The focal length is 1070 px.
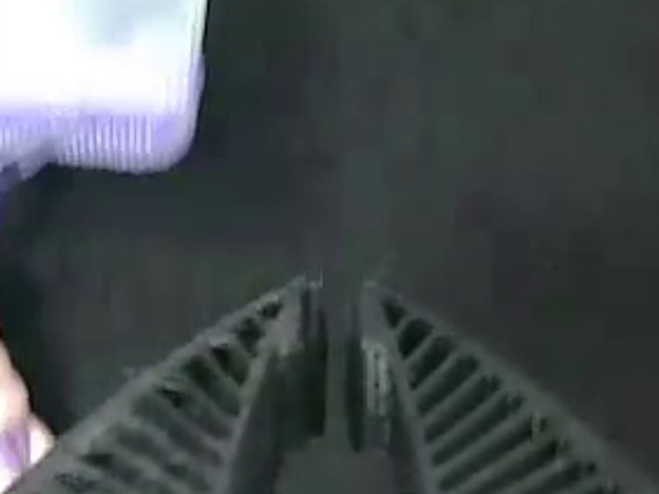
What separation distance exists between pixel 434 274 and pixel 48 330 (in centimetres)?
7.0

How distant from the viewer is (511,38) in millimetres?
209

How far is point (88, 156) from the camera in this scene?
20.4 cm

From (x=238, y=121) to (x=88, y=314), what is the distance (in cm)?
4.5

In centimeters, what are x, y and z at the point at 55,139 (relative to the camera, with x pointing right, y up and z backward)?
(-5.1, 2.0, -20.2)

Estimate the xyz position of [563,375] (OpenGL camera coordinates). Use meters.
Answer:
(0.043, -0.024, -0.198)

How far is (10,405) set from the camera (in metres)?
0.189

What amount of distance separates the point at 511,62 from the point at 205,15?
2.42 inches

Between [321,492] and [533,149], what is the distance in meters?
0.075

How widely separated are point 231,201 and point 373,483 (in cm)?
5.7

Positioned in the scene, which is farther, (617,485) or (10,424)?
(10,424)

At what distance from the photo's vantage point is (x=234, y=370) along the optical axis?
0.121m

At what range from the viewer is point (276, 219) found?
20.0cm

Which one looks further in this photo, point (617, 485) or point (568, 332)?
point (568, 332)

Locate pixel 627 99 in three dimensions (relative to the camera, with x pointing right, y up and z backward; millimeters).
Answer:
(59, 29, -207)

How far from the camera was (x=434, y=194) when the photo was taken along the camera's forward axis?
0.203 m

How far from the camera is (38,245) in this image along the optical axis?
200mm

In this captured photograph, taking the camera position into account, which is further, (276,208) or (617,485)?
(276,208)

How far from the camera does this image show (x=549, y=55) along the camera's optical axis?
20.8cm

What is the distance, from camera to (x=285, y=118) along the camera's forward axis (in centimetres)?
20.4

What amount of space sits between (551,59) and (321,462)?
8.9 cm
